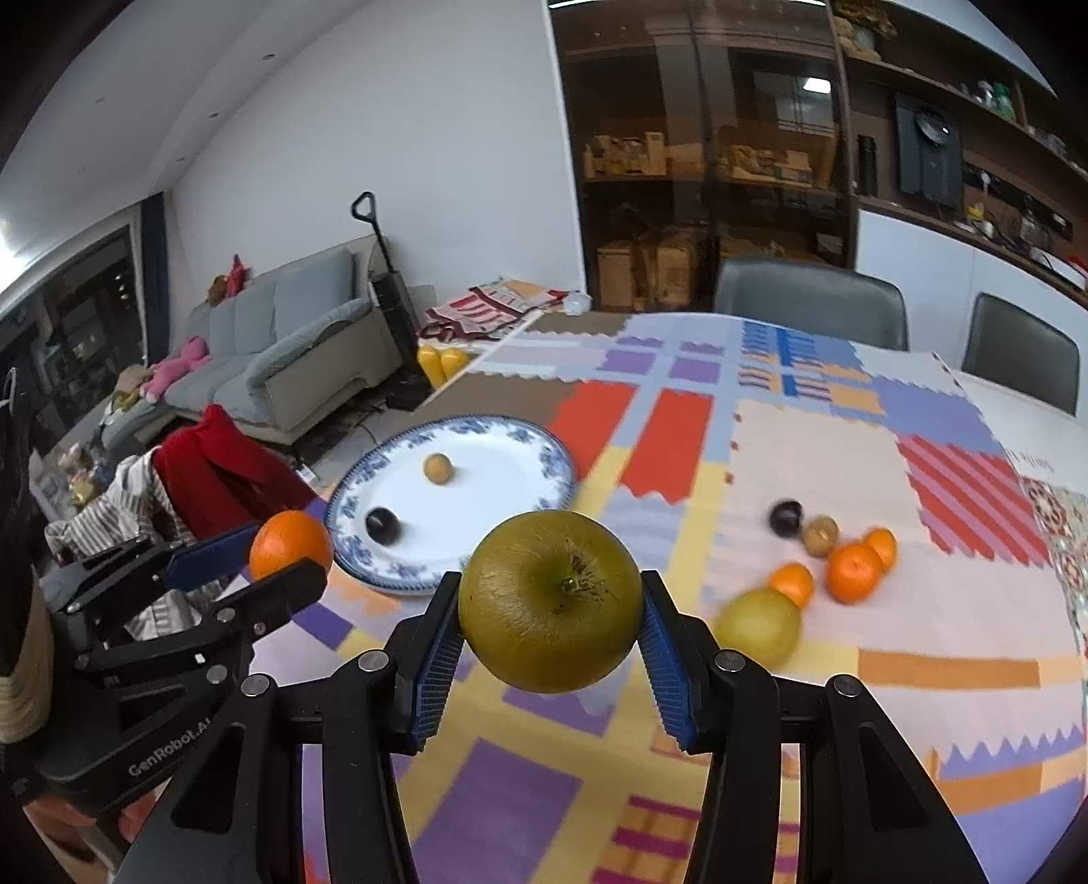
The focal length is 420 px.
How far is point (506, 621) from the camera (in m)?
0.089
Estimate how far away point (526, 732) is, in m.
0.191
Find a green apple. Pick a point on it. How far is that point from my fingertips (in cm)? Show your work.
Where the fingertips would meet: pixel (554, 584), depth ≈ 12.9 cm
Green apple: pixel (550, 600), depth ≈ 9.0 cm
Forward = object depth - fingertip depth = 9.0 - 12.9 = -3.9 cm
Right of the fingertips ≈ -0.1 cm
Down from the fingertips ≈ -0.7 cm
Straight-line distance = √(forward² + right² + down²) = √((-3.9)² + (-0.1)² + (-0.7)²) = 4.0 cm
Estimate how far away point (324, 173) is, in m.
1.620
